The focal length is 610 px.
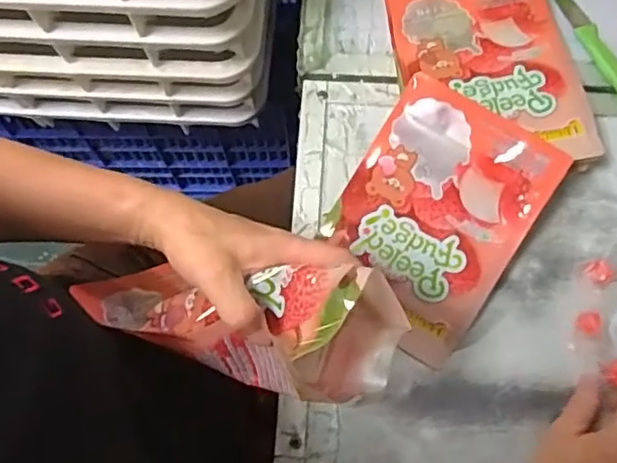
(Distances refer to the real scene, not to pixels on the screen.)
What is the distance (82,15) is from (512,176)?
1.510 ft

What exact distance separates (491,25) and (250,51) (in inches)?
10.30

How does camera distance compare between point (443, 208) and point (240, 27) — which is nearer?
point (443, 208)

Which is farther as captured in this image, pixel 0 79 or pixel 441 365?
pixel 0 79

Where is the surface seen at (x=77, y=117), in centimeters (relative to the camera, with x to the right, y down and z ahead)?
(-31.2, -15.5, 81.6)

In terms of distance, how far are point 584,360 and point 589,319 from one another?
35mm

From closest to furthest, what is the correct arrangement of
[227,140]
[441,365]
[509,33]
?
[441,365]
[509,33]
[227,140]

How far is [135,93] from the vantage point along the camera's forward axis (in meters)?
0.745

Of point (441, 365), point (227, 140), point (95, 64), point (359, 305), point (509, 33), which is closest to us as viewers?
point (359, 305)

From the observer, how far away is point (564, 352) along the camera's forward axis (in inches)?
20.95

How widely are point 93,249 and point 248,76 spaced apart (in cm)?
26.7

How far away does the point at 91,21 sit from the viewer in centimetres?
63.0

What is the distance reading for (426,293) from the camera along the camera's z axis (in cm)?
54.1

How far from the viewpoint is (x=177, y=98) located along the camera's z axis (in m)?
0.747

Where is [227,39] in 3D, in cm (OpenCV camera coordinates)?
(-8.5, -20.2, 62.8)

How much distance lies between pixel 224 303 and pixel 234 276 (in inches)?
0.70

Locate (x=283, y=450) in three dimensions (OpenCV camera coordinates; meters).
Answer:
(-0.021, 0.180, 0.517)

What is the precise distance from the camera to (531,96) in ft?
1.834

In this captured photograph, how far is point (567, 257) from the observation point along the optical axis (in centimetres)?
55.5

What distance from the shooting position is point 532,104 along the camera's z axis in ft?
1.822

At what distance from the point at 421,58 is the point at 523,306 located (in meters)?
0.253

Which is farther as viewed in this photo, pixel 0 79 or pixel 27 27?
pixel 0 79

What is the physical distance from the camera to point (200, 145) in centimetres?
103.8
